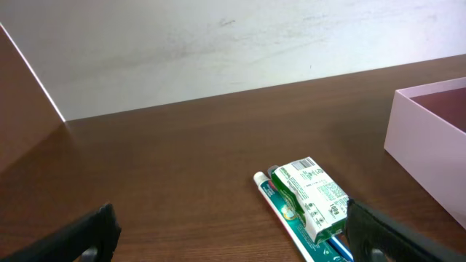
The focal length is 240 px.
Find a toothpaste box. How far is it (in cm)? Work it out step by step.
Location: (316, 199)
Edge pixels: (294, 210), (335, 182)
Span in pixels = sqrt((335 - 294)^2 + (210 - 182)^2) = 50 px
Real span ≈ 5.4 cm
Distance = focal length * real span / span in pixels = 240 * 5.4 / 50 = 25.9 cm
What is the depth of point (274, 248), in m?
0.251
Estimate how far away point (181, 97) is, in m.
0.640
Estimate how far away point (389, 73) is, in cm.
54.7
